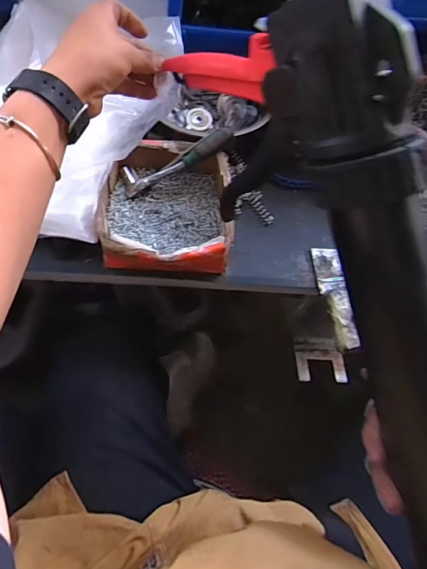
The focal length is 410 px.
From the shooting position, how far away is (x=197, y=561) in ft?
1.000

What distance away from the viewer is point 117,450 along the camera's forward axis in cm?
52.7

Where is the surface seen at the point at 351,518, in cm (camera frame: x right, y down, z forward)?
(15.1, 25.4, 55.4)

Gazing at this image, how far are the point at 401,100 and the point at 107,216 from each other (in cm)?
34.6

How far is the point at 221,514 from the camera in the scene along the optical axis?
18.67 inches

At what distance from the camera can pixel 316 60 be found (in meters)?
0.211

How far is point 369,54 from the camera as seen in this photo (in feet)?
0.656

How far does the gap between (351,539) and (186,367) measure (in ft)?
1.768

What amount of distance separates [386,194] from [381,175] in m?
0.011

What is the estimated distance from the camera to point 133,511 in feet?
1.674

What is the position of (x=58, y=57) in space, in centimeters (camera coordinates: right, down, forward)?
(-11.4, -16.8, 26.5)

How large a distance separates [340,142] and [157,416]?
473mm

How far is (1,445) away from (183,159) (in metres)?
0.622

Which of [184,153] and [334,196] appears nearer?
[334,196]

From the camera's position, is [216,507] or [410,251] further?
[216,507]

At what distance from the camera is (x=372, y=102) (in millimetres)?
209

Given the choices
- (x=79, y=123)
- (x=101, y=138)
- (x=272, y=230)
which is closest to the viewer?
(x=79, y=123)

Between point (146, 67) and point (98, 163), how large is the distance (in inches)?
5.25

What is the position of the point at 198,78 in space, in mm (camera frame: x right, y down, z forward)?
(-12, -171, 311)

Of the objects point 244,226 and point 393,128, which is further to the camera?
point 244,226

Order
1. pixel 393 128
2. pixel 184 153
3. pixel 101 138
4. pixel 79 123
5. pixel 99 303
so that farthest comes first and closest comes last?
1. pixel 99 303
2. pixel 184 153
3. pixel 101 138
4. pixel 79 123
5. pixel 393 128

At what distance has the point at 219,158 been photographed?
470 millimetres

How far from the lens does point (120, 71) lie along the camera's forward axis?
296mm
